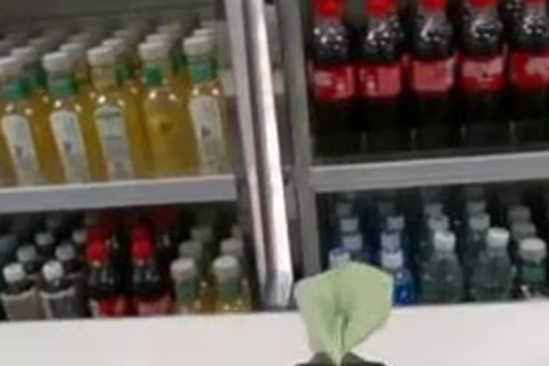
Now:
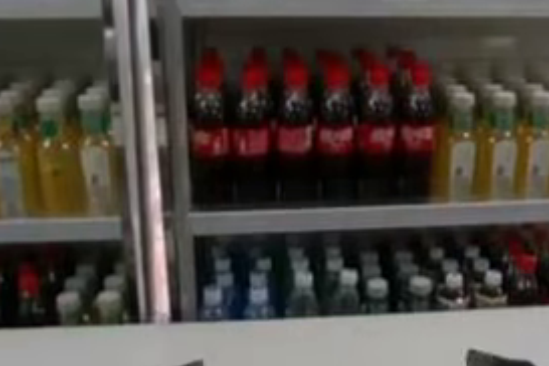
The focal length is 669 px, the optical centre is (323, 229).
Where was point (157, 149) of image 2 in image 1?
[273, 95]
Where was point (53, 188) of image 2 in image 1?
[162, 144]
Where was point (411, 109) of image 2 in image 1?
out of view
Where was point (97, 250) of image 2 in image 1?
[213, 211]
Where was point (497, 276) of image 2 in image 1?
out of view
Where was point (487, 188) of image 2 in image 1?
out of view
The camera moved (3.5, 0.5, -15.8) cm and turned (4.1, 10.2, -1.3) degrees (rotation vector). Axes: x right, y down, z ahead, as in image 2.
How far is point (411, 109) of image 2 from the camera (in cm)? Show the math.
Same point in image 1: out of view, so can't triangulate
Depth ≈ 113.5 cm
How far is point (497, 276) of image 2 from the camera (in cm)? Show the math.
Same point in image 1: out of view, so can't triangulate
Depth ≈ 123.0 cm
